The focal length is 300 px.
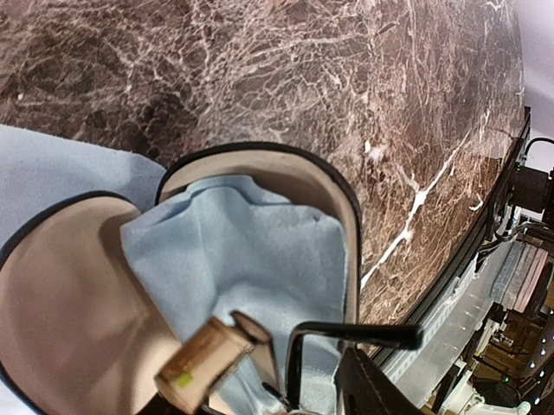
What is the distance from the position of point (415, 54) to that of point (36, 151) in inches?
7.34

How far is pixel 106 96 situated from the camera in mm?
73

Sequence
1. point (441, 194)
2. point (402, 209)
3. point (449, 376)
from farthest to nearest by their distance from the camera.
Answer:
point (449, 376) > point (441, 194) > point (402, 209)

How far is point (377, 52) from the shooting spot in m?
0.127

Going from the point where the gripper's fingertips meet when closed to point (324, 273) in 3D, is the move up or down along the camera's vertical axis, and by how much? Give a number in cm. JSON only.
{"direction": "up", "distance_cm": 3.7}

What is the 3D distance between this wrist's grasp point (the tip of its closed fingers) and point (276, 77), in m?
0.103

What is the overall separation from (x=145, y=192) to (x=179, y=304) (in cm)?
3.7

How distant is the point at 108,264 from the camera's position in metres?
0.081

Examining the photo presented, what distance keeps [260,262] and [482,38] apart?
0.980 feet

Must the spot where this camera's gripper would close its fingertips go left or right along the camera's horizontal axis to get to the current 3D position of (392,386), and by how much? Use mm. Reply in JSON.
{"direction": "right", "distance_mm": 30}

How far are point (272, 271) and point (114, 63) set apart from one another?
77mm

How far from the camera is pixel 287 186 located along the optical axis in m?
0.073

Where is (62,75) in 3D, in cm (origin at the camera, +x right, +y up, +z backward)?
(-5.8, 3.7, -6.3)

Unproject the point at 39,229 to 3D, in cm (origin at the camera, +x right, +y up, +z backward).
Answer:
(-6.5, -0.6, -6.6)

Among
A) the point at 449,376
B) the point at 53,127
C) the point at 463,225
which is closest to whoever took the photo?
the point at 53,127

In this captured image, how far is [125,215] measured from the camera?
0.256 ft

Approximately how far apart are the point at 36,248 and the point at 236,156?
0.064 m

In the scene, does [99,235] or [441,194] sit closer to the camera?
[99,235]

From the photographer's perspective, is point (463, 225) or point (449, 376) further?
point (449, 376)

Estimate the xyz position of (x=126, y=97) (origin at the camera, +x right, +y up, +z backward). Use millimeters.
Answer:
(-42, 33, -76)

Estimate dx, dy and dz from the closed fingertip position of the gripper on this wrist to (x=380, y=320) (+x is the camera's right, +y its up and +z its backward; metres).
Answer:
(0.084, -0.033, -0.118)

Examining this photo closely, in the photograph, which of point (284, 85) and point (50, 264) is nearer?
point (50, 264)

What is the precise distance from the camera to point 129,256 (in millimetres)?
73

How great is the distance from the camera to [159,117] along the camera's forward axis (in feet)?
0.275

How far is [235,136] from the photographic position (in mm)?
101

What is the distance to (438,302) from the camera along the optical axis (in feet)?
0.931

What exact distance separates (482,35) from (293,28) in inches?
9.54
